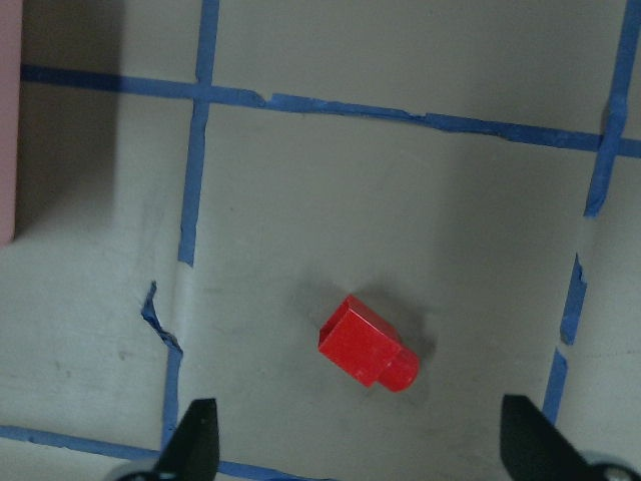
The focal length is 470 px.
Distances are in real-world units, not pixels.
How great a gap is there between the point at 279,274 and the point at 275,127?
88 millimetres

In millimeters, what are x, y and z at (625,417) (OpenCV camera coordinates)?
(191, 111, 291)

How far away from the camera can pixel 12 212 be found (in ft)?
0.936

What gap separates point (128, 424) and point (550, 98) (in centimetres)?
33.2

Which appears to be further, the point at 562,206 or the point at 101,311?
the point at 101,311

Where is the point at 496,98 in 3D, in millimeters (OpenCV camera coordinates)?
(99, -81, 266)

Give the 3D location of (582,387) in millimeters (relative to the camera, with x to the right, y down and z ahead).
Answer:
(162, 92, 290)

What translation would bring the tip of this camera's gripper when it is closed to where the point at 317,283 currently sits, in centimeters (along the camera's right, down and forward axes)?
(-1.5, -3.1, 12.8)

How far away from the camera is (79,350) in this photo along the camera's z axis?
30.3cm

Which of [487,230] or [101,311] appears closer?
[487,230]

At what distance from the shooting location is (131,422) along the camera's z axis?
0.309 metres

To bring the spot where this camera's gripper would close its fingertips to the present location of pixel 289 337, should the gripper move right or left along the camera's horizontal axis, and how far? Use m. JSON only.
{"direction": "left", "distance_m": 0.032}

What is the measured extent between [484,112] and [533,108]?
0.028 metres

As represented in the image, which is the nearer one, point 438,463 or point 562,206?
point 562,206

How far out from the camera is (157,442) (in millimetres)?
311

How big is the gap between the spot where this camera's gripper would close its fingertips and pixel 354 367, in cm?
10.3

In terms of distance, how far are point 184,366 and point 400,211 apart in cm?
16.9

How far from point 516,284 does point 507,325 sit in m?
0.026

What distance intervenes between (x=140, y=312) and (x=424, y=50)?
234 mm

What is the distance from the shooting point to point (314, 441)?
305 mm

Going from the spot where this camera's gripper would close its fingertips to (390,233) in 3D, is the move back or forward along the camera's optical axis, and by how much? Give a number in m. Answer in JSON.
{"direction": "forward", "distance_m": 0.121}

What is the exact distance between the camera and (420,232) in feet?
0.919

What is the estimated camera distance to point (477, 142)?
0.270 meters

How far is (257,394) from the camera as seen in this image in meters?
0.302

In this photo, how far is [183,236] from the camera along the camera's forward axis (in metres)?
0.288
